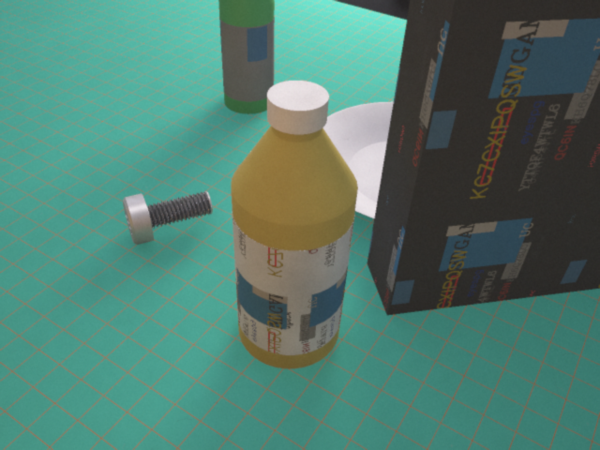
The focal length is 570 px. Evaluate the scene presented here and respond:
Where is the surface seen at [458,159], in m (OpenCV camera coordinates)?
(0.089, -0.037, 0.320)

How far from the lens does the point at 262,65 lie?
1.882ft

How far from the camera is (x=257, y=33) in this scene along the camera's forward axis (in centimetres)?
54.9

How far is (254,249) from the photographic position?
1.007 feet

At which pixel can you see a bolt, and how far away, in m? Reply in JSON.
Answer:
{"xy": [161, 213], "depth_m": 0.441}

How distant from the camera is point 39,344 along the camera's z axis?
1.231 ft

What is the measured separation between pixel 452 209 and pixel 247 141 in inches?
10.79

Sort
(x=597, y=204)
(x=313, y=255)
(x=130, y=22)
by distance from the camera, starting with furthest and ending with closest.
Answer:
(x=130, y=22) → (x=597, y=204) → (x=313, y=255)

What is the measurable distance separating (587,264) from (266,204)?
25.7 cm

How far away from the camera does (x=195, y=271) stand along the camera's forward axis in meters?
0.43

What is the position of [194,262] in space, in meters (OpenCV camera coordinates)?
(-0.081, 0.028, 0.437)

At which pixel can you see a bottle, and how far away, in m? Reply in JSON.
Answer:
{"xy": [292, 232], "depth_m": 0.289}

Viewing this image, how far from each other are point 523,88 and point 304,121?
12.0 centimetres

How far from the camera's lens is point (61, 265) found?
42.9 cm

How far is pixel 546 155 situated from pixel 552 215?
0.174 feet

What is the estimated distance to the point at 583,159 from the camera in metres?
0.34

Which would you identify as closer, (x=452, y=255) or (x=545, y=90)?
(x=545, y=90)

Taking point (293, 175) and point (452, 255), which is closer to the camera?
point (293, 175)

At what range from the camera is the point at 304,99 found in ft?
0.90
